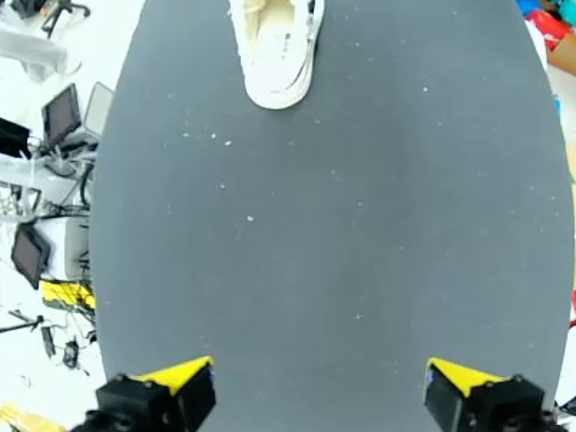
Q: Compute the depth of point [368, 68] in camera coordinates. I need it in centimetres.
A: 34 centimetres
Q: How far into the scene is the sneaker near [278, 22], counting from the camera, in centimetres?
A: 34 centimetres
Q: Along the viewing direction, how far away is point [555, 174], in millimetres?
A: 298 millimetres
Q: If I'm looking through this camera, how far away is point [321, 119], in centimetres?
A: 34 centimetres
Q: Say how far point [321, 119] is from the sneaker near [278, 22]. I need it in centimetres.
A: 15 centimetres
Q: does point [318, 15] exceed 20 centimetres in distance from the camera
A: yes
